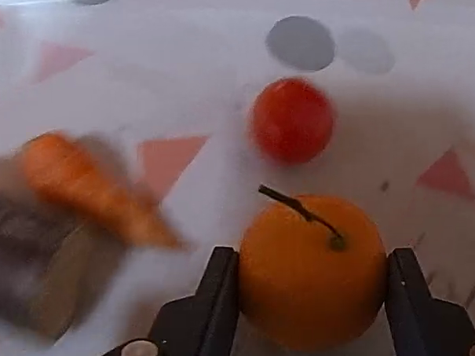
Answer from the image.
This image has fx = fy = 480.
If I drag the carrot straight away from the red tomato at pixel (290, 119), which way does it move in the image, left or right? left
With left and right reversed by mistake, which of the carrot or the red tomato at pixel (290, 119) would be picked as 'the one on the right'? the carrot
